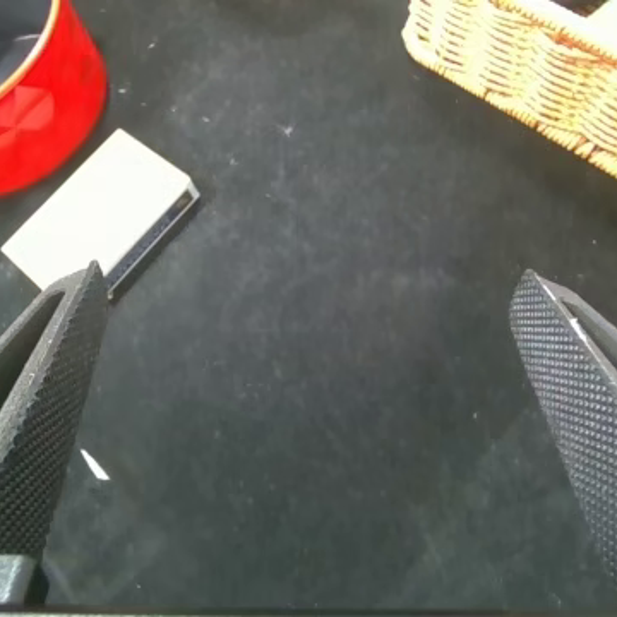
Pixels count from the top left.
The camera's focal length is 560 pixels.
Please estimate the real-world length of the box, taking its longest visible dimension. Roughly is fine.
about 10 centimetres
